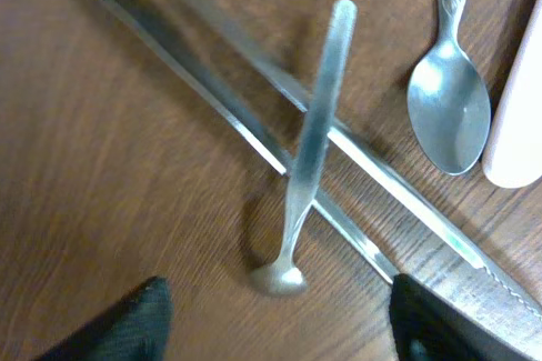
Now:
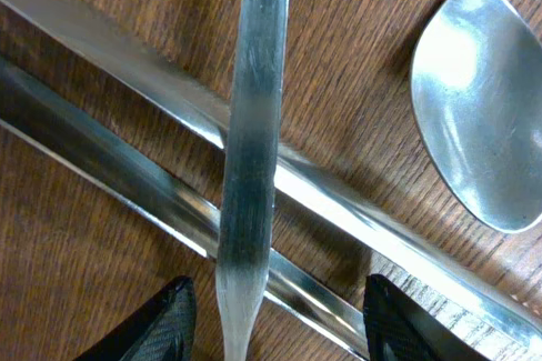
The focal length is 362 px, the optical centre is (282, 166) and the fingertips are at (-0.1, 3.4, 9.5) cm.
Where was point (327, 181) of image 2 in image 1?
[359, 143]
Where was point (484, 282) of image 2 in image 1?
[452, 225]
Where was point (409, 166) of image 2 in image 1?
[405, 142]
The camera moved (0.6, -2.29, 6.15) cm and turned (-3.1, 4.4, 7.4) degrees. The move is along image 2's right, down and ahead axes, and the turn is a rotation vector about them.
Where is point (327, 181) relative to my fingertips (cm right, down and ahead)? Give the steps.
In image 1: (359, 143)
Lens distortion: small
Without the rotation = (359, 143) rotated by (3.1, -4.4, -7.4) degrees = (326, 116)
Shift in y = 116 - 181 = -65 px
Pixels from centre = 116 - 166 = -50 px
Depth = (focal length * move down - pixels from centre * move ahead) / shift = (362 * (-2.29) - (-50) * 6.15) / (-65) = (-828.98 - (-307.5)) / (-65) = -521.48 / (-65) = 8.0 cm
Right of the camera = (x - centre x) * depth / focal length = (327 - 282) * 8.0 / 362 = 1.0 cm
Down from the camera = (y - centre y) * depth / focal length = (181 - 166) * 8.0 / 362 = 0.3 cm
Offset = (right, down, depth) - fingertips = (1.0, 0.3, 8.0) - (-0.1, 3.4, 9.5) = (1.1, -3.1, -1.5) cm
Would the fingertips close on that exact spot? no
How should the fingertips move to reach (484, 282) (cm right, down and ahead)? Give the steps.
In image 1: (452, 225)
Lens distortion: small
Without the rotation = (452, 225) rotated by (3.1, -4.4, -7.4) degrees = (423, 184)
Shift in y = 184 - 282 = -98 px
Pixels from centre = 184 - 166 = 18 px
Depth = (focal length * move down - pixels from centre * move ahead) / shift = (362 * (-2.29) - 18 * 6.15) / (-98) = (-828.98 - 110.7) / (-98) = -939.68 / (-98) = 9.6 cm
Right of the camera = (x - centre x) * depth / focal length = (484 - 282) * 9.6 / 362 = 5.4 cm
Down from the camera = (y - centre y) * depth / focal length = (282 - 166) * 9.6 / 362 = 3.1 cm
Offset = (right, down, depth) - fingertips = (5.4, 3.1, 9.6) - (-0.1, 3.4, 9.5) = (5.5, -0.3, 0.1) cm
Would the fingertips close on that exact spot? no
